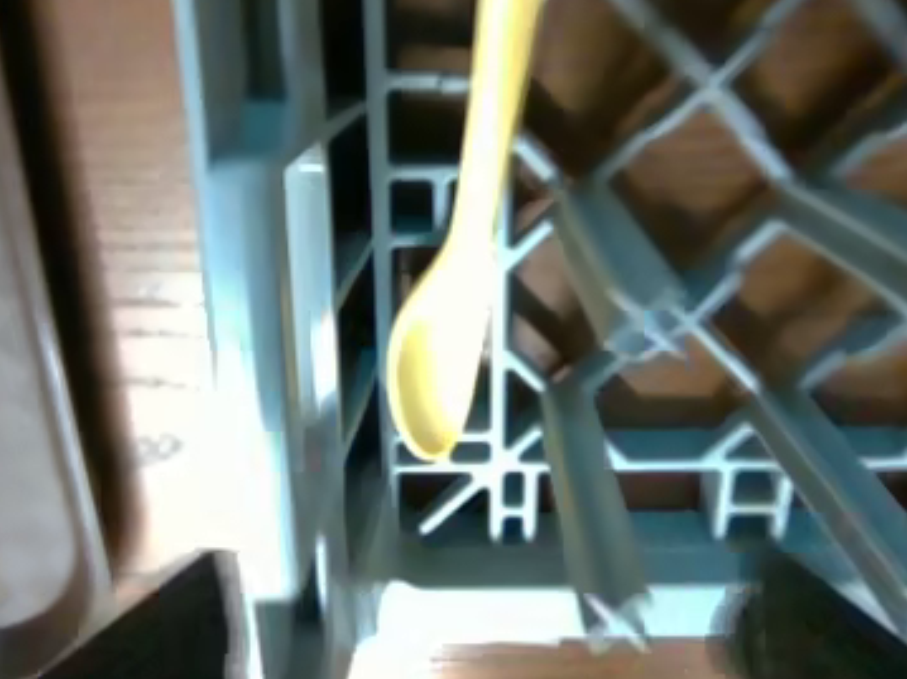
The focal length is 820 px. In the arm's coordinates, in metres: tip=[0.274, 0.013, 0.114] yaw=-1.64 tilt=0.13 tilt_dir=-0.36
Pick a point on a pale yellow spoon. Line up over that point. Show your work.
Pale yellow spoon: at (440, 324)
Spot straight below the gripper: (462, 342)
Offset right in the picture ≈ -0.004 m
Offset up in the picture ≈ 0.006 m
Picture right, in the arm's axes = (cos(yaw), sin(yaw)) = (cos(-1.64), sin(-1.64)) = (-0.069, -0.998)
Picture up, in the arm's axes = (-sin(yaw), cos(yaw)) = (0.998, -0.069)
Move = offset right × picture right + offset up × picture up = -0.004 × (-0.069, -0.998) + 0.006 × (0.998, -0.069) = (0.006, 0.004) m
New position = tip + move = (0.274, 0.013) + (0.006, 0.004) = (0.280, 0.017) m
Distance to move = √(0.006² + 0.004²) = 0.007 m
Lined up already (within 0.02 m)? 0.007 < 0.02, so yes
